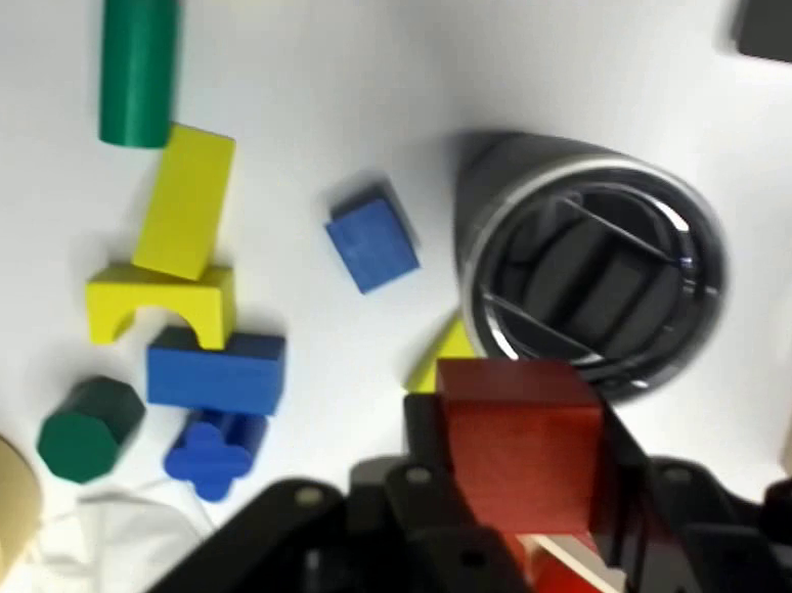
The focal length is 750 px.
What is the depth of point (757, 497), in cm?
38.8
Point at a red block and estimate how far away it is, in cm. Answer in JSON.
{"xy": [520, 455], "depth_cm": 14.7}
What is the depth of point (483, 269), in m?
0.208
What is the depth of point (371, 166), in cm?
33.5
